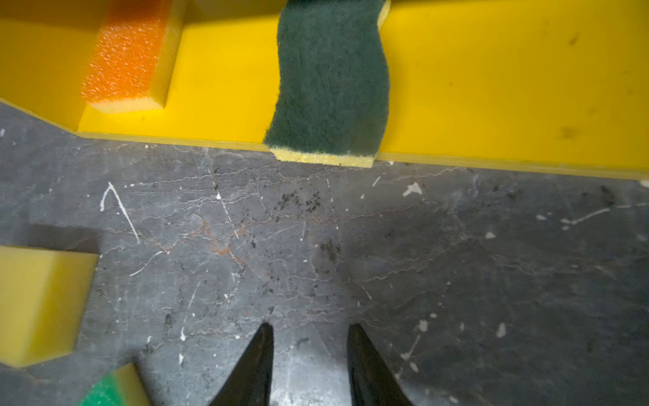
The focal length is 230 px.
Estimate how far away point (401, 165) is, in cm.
14.7
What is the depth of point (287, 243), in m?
0.15
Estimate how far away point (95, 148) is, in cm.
22.2
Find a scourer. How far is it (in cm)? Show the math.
Location: (330, 119)
Endpoints: (280, 75), (389, 84)
Size in pixels = sqrt((389 - 280)^2 + (84 - 75)^2) = 109 px
True size: about 6.6 cm
Distance = focal length * true size / size in pixels = 230 * 6.6 / 109 = 13.9 cm
